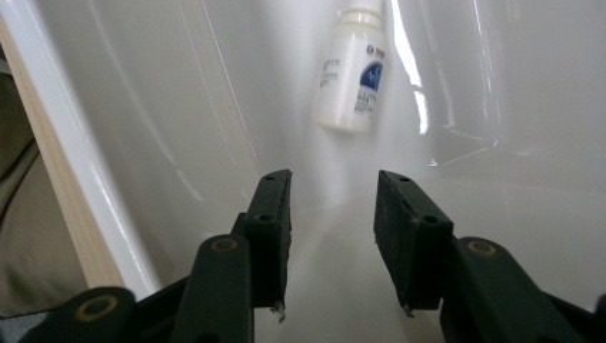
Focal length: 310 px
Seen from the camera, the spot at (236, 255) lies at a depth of 2.6 inches.
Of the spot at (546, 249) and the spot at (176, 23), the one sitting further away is the spot at (546, 249).
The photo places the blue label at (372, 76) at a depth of 7.5 inches.
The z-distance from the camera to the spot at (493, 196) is 8.2 inches.
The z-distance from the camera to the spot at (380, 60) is 7.4 inches.
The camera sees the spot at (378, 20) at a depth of 7.2 inches.
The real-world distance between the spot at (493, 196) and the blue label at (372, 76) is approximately 4.5 inches.
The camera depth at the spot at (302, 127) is 7.7 inches.
